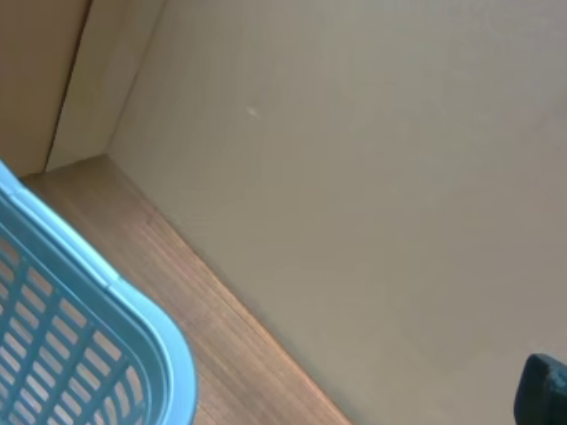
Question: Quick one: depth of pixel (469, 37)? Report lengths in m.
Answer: ~0.50 m

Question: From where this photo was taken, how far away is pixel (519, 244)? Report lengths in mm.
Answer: ~545 mm

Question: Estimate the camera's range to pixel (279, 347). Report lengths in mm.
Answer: ~774 mm

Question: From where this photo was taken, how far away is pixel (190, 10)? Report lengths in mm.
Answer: ~672 mm

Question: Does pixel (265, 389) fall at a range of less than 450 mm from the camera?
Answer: no

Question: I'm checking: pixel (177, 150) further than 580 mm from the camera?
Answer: yes

